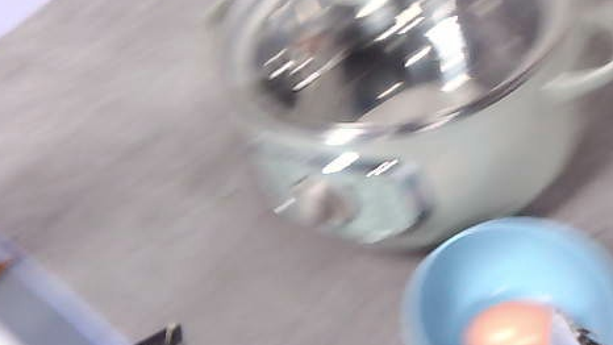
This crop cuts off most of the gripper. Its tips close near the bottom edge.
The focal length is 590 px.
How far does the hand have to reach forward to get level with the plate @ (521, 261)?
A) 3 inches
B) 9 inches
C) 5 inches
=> B)
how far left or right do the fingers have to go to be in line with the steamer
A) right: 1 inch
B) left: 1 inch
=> A)
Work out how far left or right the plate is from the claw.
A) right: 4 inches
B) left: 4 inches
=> A)
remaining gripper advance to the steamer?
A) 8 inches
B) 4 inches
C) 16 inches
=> C)
